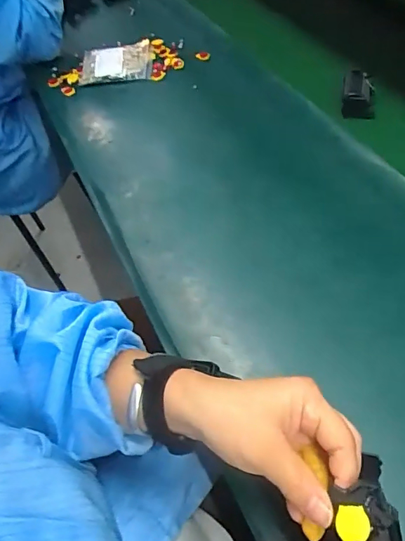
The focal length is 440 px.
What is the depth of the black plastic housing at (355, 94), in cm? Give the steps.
Endpoints: (357, 69), (357, 119)
Real size ≈ 7.4 cm
Size in pixels = 119 − 69 = 50 px
Distance from the camera = focal length × real size / size in pixels = 440 × 7.4 / 50 = 65.1 cm
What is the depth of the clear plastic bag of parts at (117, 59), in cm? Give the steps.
Endpoints: (81, 66), (154, 58)
Real size ≈ 13.5 cm
Size in pixels = √((154 − 81)² + (66 − 58)²) = 73 px
Distance from the camera = focal length × real size / size in pixels = 440 × 13.5 / 73 = 81.4 cm
